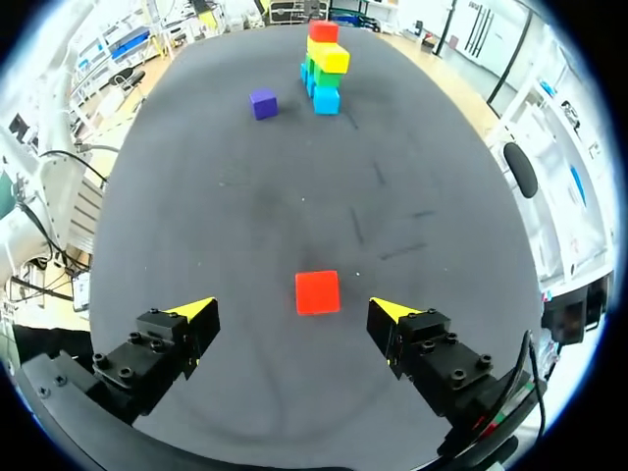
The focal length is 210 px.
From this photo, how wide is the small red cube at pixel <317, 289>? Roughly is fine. Looks like 3 cm.
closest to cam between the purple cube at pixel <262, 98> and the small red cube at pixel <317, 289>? The small red cube is closer.
